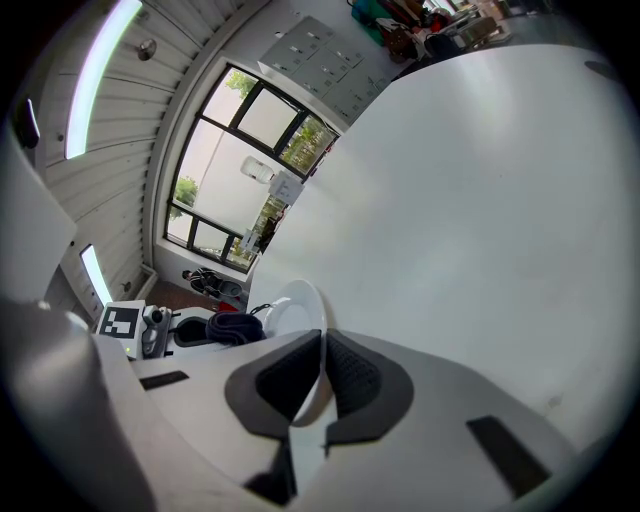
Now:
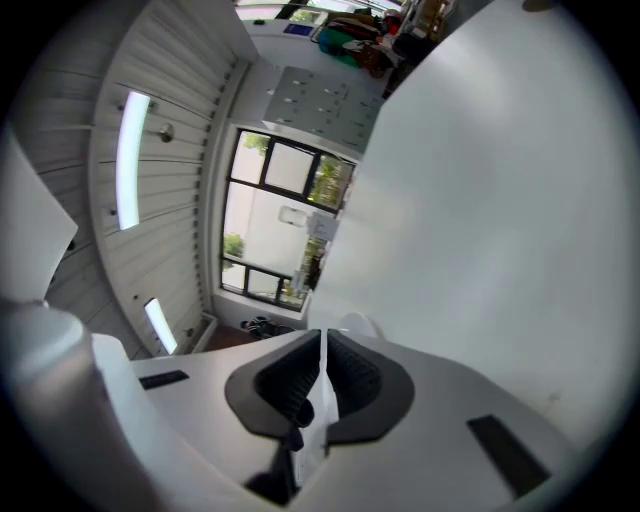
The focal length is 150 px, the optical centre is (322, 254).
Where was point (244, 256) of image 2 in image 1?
[195, 205]
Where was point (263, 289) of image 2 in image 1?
[210, 245]
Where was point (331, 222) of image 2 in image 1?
[296, 186]
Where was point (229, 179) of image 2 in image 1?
[199, 116]
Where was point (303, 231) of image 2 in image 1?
[265, 189]
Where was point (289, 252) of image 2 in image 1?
[245, 209]
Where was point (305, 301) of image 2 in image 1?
[253, 263]
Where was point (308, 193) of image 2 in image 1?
[280, 151]
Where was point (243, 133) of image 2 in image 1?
[231, 70]
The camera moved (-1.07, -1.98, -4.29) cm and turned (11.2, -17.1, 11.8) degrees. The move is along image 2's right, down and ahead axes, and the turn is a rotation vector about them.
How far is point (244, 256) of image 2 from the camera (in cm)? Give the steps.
Match in image 1: (195, 205)
Lens distortion: too large to triangulate
Estimated depth ≈ 309.2 cm
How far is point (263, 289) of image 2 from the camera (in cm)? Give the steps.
Match in image 1: (210, 245)
Lens distortion: too large to triangulate
Estimated depth ≈ 342.7 cm
